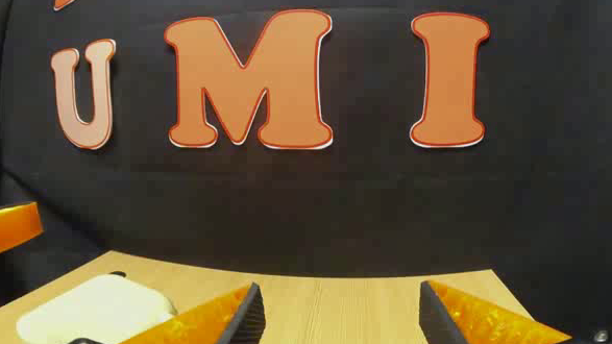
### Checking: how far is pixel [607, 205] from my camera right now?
About 577mm

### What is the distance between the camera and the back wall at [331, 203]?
About 706mm

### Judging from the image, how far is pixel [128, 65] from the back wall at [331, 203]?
About 579mm

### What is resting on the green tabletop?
The tabletop is not green but light wood-coloured, and a whitish rounded object is resting on it.

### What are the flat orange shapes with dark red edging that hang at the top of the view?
They are cut-out decorative letters.

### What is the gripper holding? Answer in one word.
Nothing

